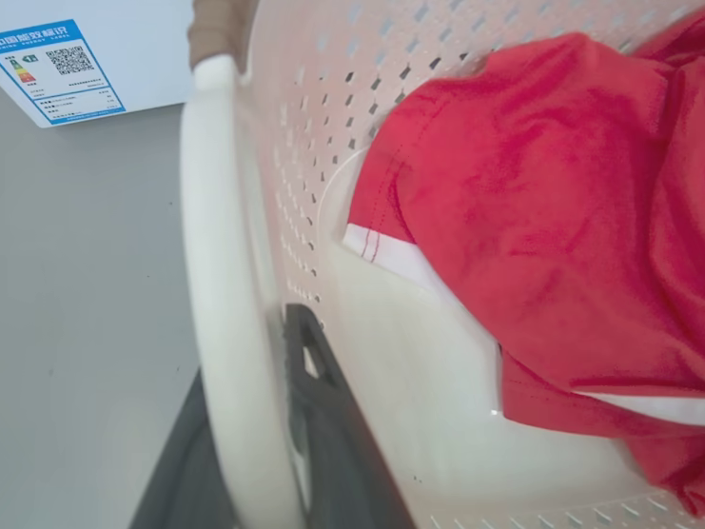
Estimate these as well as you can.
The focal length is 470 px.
Q: At which pixel can you see a blue label, and how far away, in m?
A: (50, 71), 0.313 metres
Q: Please tell me the depth of point (171, 382) as seen from the camera. Give it in m. Tell me briefly.
A: From where the picture was taken, point (171, 382) is about 0.357 metres away.
Q: What margin of depth does point (108, 303) have over point (396, 323)? Give it in m. Tell me briefly.
A: Relative to point (396, 323), point (108, 303) is further back by 0.149 metres.
